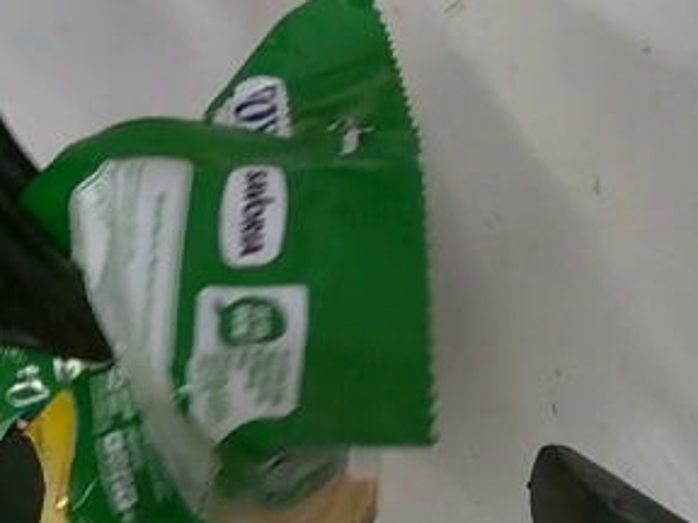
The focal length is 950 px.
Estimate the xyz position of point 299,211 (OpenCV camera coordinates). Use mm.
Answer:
(-8, -7, 149)

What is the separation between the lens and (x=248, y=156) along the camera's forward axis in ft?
0.529

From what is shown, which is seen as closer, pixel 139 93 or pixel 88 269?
pixel 88 269

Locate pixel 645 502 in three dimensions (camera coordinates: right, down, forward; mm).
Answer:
(37, 30, 118)

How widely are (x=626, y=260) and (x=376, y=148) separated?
9.9 cm

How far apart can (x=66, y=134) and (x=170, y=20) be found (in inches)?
2.76

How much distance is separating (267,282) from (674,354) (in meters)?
0.127

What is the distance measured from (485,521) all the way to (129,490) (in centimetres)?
12.5

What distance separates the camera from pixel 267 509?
0.151 meters

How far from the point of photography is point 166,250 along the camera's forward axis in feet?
0.494

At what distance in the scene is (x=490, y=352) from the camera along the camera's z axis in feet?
0.859

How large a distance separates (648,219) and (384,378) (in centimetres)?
12.4

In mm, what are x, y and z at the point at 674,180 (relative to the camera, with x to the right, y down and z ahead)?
(78, -19, 232)

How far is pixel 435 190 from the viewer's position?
27.5cm

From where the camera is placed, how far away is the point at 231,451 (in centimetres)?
14.3

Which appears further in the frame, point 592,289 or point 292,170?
point 592,289

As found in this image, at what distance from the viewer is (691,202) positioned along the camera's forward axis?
0.754ft

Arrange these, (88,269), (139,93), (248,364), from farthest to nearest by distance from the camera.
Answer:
(139,93)
(88,269)
(248,364)

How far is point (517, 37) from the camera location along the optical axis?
260mm

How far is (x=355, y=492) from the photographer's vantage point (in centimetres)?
16.2

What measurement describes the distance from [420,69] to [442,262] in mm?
56

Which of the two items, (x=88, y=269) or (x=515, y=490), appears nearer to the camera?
(x=88, y=269)

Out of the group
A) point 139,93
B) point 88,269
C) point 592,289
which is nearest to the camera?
point 88,269
